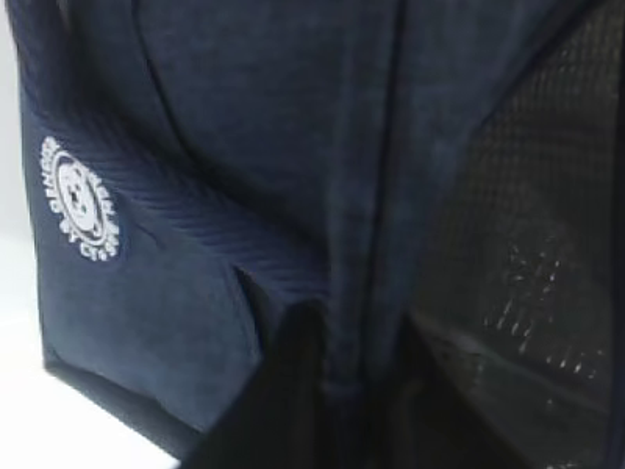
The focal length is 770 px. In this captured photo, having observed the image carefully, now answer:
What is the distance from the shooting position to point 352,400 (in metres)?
0.101

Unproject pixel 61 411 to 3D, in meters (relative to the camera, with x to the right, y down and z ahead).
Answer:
(-0.106, 0.074, 0.339)

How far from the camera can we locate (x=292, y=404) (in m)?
0.090

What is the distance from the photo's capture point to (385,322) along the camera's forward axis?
0.336 feet

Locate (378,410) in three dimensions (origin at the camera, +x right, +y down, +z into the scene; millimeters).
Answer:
(8, 20, 93)

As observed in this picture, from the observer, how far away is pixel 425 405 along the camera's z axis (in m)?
0.089

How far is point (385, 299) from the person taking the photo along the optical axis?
10.2 cm

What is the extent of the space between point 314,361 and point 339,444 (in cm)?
1.1

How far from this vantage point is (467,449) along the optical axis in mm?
81

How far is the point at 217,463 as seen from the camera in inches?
3.12

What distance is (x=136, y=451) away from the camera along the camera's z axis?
34.4 centimetres

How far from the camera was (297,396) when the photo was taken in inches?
3.59

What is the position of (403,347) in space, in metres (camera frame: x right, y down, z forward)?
(0.012, 0.015, 0.103)
